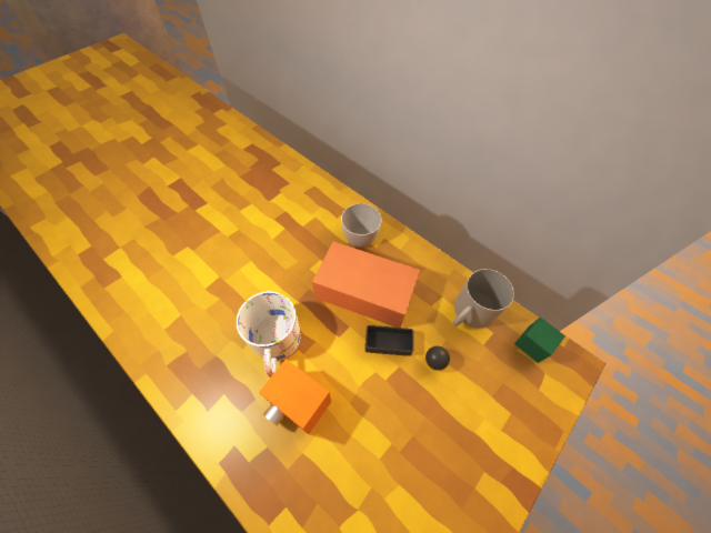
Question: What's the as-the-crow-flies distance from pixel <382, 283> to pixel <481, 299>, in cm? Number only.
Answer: 21.9

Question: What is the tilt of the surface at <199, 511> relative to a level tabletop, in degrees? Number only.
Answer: 90

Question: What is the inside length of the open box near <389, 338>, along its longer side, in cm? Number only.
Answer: 8.2

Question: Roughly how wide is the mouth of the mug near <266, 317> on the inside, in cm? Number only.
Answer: 9.2

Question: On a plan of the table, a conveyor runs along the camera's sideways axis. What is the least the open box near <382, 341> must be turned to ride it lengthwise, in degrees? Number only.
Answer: 5

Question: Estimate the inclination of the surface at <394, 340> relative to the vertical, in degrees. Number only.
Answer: 90

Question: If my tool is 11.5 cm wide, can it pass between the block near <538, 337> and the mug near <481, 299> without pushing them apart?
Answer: No

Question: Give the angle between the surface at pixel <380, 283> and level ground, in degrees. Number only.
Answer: 0

